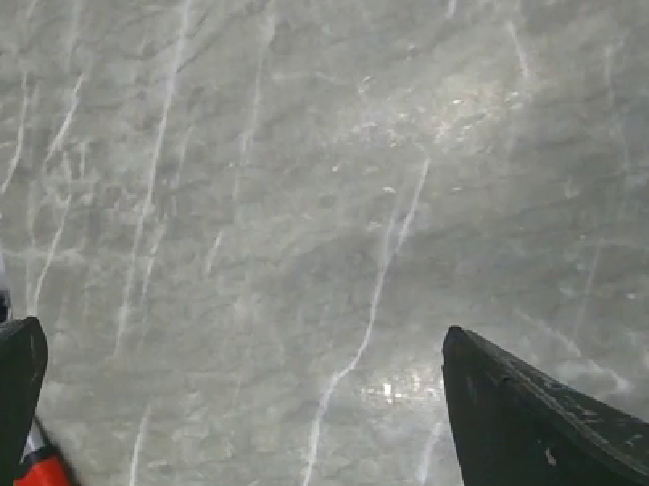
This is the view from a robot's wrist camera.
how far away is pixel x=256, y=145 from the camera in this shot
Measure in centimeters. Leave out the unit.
27.1
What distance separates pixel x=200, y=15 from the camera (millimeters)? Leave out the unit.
269
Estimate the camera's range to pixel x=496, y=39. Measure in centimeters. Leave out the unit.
24.0
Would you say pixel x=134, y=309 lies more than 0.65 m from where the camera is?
no
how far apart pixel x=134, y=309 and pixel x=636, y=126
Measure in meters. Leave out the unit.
0.207
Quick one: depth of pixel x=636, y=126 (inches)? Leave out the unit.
9.1
